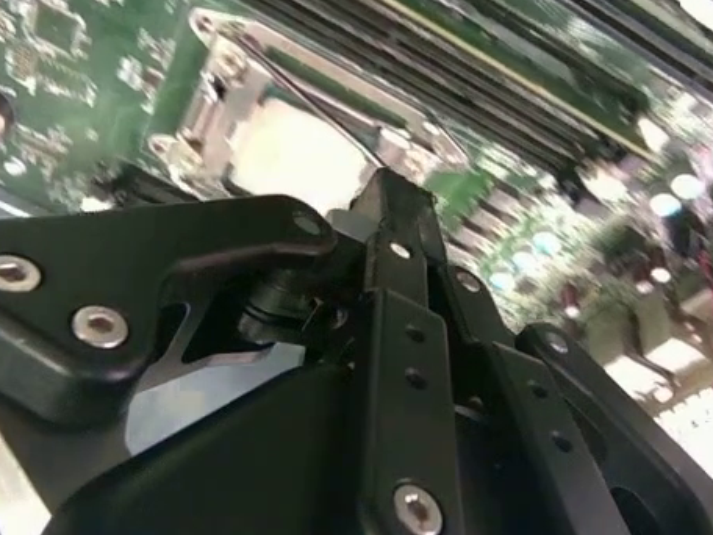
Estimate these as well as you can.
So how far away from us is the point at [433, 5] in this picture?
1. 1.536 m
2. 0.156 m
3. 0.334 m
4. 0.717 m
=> 2. 0.156 m
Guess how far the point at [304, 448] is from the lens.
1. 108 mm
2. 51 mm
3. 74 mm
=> 3. 74 mm
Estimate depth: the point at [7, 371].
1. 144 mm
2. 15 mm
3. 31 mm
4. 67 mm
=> 4. 67 mm
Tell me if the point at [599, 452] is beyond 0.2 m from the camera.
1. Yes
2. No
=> 2. No
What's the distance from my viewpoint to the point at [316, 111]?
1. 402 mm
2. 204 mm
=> 2. 204 mm
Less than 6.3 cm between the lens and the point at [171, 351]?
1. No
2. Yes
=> 1. No
